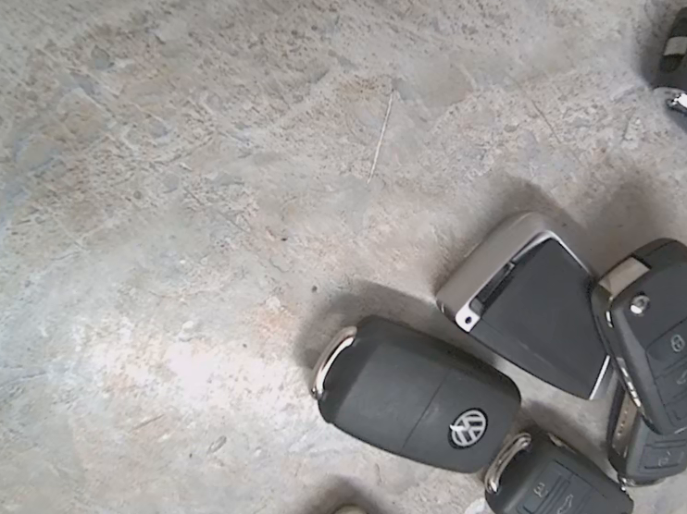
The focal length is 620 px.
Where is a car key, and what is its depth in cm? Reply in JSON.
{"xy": [402, 389], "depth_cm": 17.4}
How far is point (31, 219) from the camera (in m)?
0.140
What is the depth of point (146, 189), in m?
0.147
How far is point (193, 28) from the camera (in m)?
0.140
